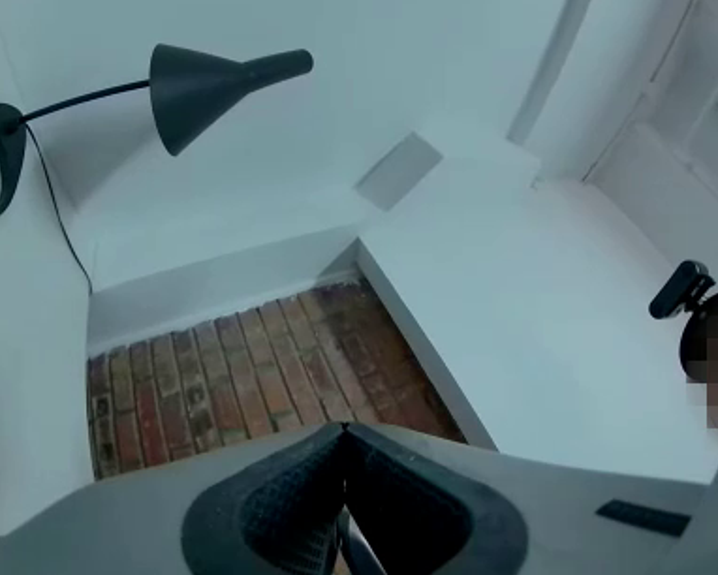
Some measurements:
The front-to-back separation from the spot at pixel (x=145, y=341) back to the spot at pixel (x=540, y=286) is 16.7 cm.
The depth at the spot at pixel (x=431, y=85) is 61.1 cm.
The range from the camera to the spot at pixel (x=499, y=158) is 72.7 cm.
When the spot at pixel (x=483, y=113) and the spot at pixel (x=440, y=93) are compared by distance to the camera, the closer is the spot at pixel (x=440, y=93).
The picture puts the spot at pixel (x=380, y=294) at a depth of 70.5 cm.
